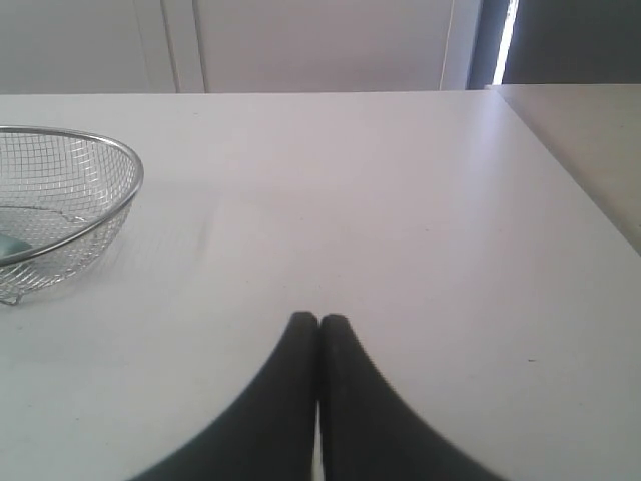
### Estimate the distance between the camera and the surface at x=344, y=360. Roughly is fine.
About 0.09 m.

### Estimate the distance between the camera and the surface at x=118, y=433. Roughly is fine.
About 0.27 m.

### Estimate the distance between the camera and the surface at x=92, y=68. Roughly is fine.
About 0.97 m.

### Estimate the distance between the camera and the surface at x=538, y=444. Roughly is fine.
About 0.26 m.

